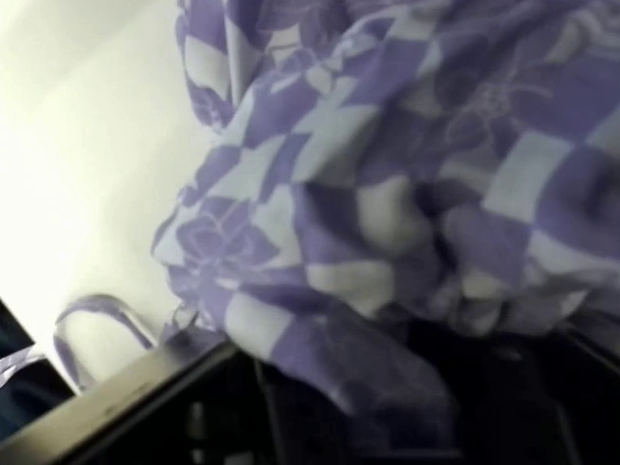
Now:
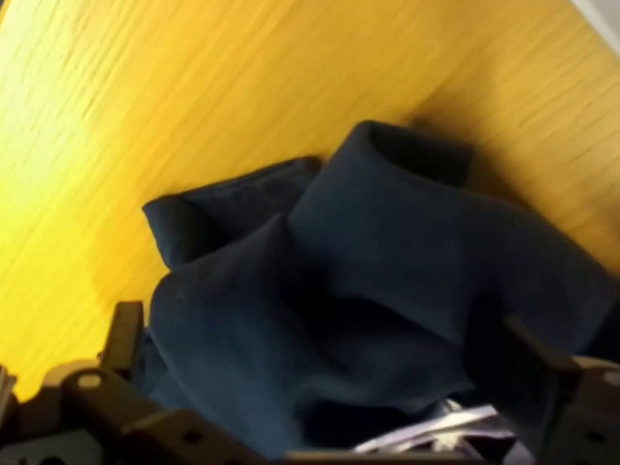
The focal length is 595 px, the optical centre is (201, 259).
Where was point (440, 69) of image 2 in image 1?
hidden
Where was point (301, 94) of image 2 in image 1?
hidden
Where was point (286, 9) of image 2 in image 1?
hidden
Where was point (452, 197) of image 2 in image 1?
hidden
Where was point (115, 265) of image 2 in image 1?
out of view
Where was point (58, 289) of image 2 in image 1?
out of view
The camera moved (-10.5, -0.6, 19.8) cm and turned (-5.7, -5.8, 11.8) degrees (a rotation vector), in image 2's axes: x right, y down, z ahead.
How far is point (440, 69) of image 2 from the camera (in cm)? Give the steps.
In image 1: hidden, so can't triangulate
Depth ≈ 18.1 cm
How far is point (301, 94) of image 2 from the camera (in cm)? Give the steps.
In image 1: hidden, so can't triangulate
Depth ≈ 19.9 cm
